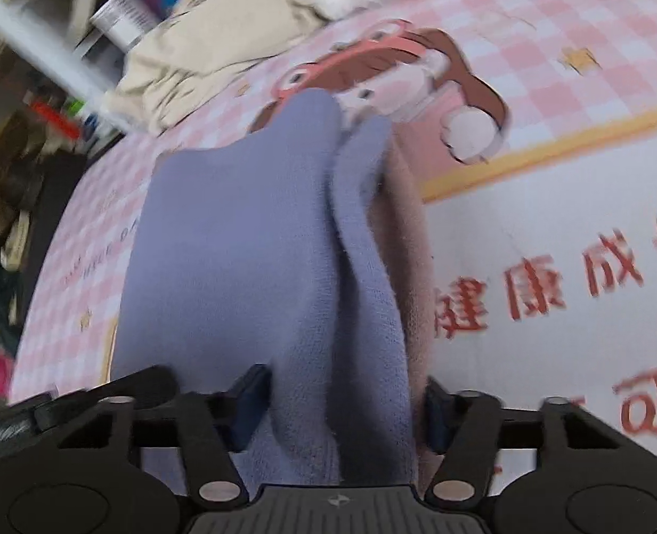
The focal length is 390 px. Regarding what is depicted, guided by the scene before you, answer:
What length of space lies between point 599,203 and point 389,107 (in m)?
0.156

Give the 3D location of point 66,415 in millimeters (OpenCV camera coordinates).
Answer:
(-109, 60, 129)

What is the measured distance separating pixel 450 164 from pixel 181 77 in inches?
15.48

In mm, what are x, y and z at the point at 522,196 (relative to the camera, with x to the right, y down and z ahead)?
(96, -35, 178)

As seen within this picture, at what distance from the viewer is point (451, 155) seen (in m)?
0.212

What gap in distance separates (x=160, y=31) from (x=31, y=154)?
1.392 ft

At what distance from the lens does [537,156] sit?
182 mm

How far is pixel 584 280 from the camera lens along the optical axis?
145mm

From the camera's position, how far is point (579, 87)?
7.29 inches

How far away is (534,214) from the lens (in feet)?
0.560

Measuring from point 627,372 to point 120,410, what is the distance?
171 millimetres

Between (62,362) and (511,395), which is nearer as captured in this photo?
(511,395)

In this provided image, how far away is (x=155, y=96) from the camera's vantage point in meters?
0.455

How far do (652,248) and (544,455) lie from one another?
131mm

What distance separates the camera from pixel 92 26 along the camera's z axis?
46.3cm

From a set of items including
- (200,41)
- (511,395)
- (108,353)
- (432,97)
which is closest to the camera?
(511,395)

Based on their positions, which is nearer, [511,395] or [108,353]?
[511,395]

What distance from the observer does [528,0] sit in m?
0.242

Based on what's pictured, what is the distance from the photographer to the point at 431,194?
20.7cm

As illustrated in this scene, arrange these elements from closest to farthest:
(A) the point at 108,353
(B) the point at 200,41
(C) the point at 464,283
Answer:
(C) the point at 464,283 < (A) the point at 108,353 < (B) the point at 200,41

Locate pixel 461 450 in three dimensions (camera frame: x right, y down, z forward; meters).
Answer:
(0.025, 0.035, 0.067)

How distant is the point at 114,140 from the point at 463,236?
67.2 centimetres

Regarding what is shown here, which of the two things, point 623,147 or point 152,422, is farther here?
point 623,147
